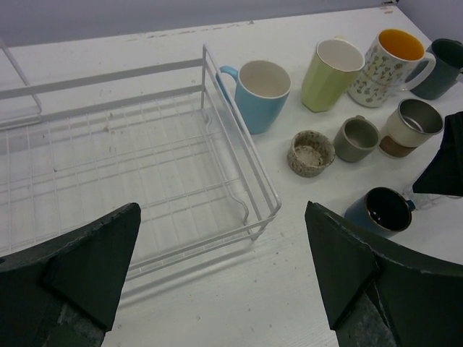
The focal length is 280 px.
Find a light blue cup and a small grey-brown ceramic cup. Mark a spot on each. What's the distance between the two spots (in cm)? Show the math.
Light blue cup: at (262, 81), depth ≈ 45.1 cm
Small grey-brown ceramic cup: at (357, 137), depth ≈ 50.0 cm
Gap across the image ≈ 19.3 cm
Depth gap = 50.0 − 45.1 = 4.9 cm
Straight-line distance = √(gap across the image² + depth gap²) = √(19.3² + 4.9²) = 19.9 cm
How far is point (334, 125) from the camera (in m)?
0.531
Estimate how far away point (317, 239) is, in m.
0.119
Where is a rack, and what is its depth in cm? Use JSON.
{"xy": [172, 151], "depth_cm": 45.7}
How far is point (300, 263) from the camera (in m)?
0.396
